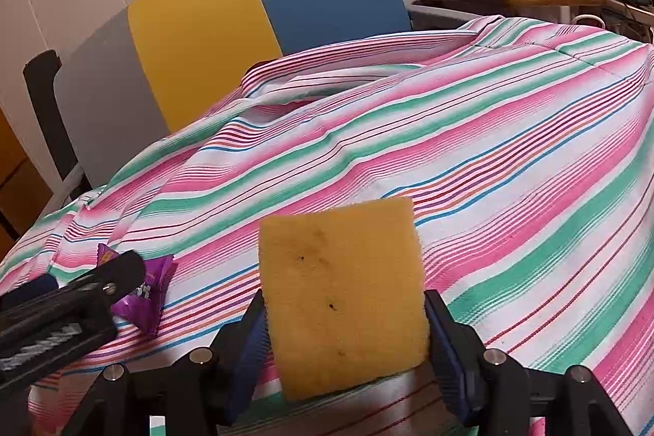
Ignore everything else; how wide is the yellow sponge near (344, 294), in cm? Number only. 5.5
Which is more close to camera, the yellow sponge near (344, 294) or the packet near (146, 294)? yellow sponge
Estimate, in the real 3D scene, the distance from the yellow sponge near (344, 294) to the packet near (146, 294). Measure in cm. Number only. 13.3
